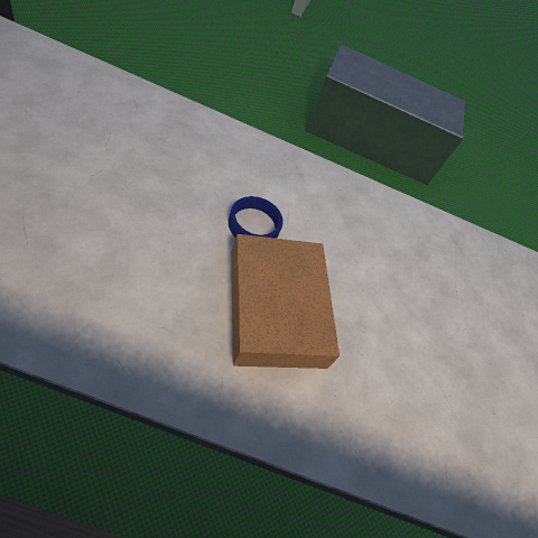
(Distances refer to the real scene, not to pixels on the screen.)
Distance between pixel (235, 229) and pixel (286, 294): 0.16 m
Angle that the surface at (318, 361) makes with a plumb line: 0°
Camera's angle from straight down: 36°
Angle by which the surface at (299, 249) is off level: 0°
